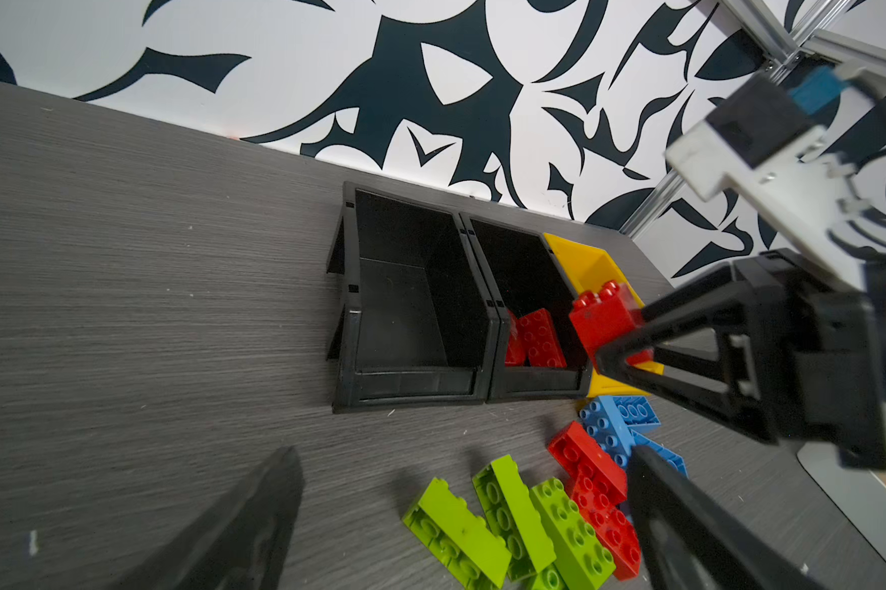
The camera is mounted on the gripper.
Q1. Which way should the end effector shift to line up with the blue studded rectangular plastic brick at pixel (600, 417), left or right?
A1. right

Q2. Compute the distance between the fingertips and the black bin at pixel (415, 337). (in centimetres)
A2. 24.3 cm

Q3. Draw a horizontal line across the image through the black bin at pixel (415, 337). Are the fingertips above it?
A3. no

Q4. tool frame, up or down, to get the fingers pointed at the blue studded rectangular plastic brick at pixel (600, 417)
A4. down

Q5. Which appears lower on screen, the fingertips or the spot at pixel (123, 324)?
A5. the fingertips

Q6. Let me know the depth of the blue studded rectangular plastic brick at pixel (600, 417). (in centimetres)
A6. 33.6 cm

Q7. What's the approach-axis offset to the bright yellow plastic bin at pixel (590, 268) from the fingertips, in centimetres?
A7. 37.7 cm

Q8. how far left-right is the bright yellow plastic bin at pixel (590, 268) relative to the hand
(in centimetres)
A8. 19.6 cm to the right

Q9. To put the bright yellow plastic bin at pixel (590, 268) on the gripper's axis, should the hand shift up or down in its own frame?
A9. down

